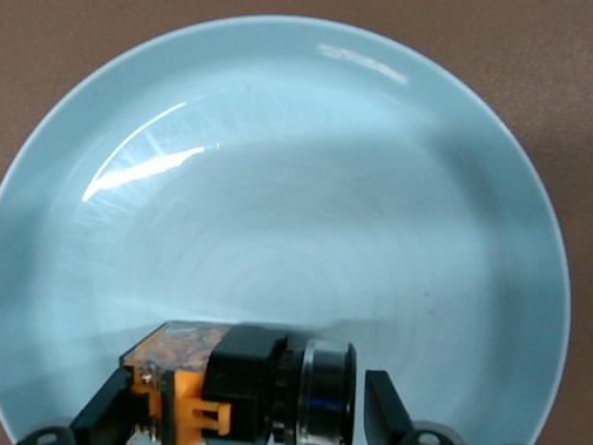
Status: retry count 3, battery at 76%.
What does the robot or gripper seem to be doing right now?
It seems to be hovering over a plate, perhaps about to pick it up or place something on it.

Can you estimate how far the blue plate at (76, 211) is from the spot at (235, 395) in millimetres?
79 mm.

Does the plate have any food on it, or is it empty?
The plate has no food on it and looks empty.

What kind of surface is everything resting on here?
A plain brown surface

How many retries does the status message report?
3 retries

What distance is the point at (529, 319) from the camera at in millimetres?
150 mm.

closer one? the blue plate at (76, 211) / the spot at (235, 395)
The spot at (235, 395).

